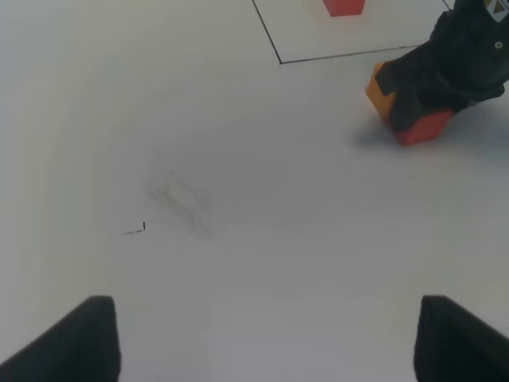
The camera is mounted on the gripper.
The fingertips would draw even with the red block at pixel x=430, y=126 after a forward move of 0.324 m.
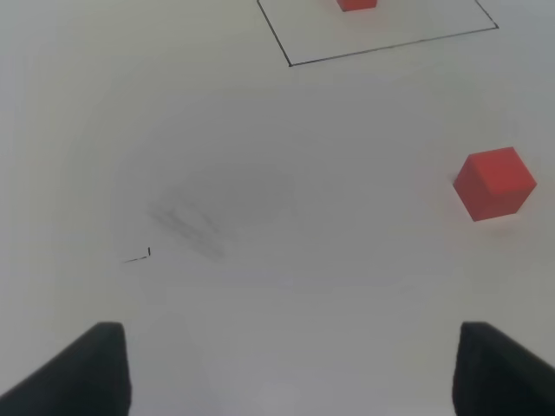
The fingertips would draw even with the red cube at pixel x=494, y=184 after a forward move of 0.281 m.
